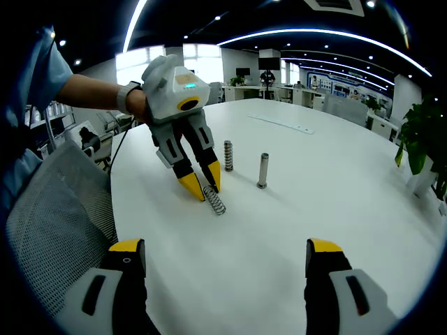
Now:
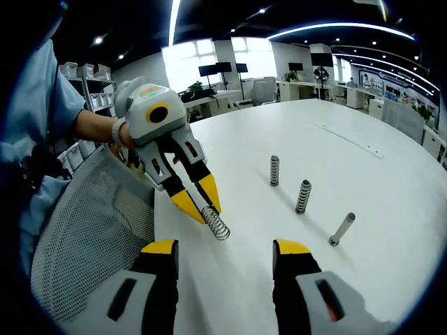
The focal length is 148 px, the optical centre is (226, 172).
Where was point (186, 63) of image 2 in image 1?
[137, 69]
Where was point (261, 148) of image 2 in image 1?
hidden
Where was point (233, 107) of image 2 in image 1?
hidden
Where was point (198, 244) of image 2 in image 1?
[150, 204]
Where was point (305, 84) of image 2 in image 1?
[251, 87]
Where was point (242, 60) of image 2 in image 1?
[190, 66]
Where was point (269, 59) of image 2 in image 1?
[217, 65]
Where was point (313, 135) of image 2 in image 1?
[247, 124]
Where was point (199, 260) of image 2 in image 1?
[151, 215]
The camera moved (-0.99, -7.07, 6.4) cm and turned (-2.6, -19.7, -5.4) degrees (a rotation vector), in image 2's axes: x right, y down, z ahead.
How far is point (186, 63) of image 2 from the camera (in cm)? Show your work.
In image 1: (137, 69)
Lens distortion: too large to triangulate
Depth by eye: about 351.2 cm
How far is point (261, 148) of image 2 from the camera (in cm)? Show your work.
In image 1: hidden, so can't triangulate
Depth by eye: about 39.3 cm
